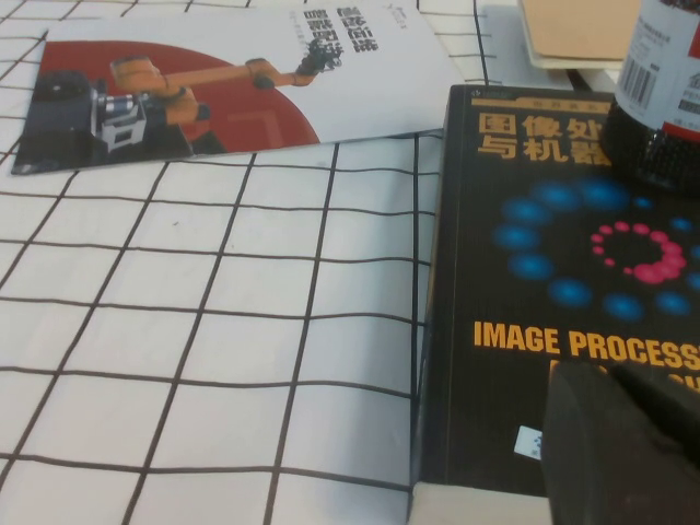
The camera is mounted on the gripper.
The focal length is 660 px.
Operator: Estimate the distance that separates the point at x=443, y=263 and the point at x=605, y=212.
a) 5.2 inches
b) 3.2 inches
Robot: b
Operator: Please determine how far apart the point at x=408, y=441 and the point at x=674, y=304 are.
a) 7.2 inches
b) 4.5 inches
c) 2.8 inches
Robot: b
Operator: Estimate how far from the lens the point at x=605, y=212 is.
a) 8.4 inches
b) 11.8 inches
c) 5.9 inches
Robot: b
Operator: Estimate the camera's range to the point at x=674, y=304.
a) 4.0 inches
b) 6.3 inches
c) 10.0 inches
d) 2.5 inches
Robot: c
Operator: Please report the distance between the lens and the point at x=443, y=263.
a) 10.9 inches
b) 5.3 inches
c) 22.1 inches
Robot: a
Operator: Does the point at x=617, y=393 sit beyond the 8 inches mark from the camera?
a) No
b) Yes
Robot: a
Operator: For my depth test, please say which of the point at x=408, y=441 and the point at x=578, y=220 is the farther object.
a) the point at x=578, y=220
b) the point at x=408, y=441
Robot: a
